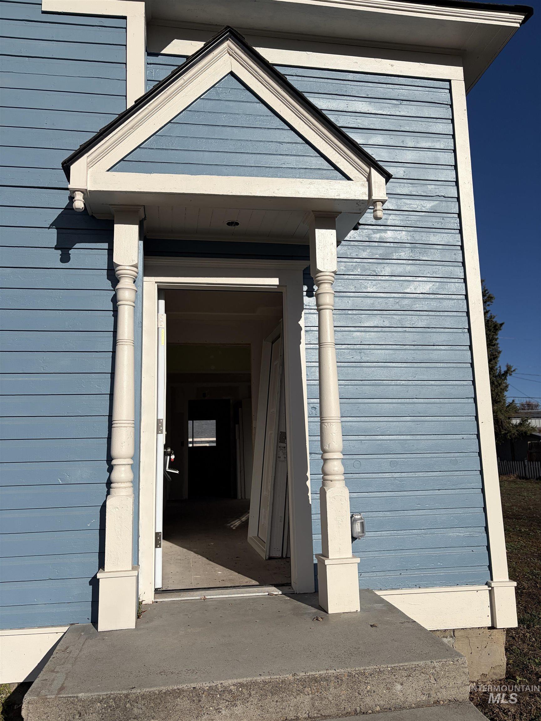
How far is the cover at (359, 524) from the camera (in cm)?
371.3
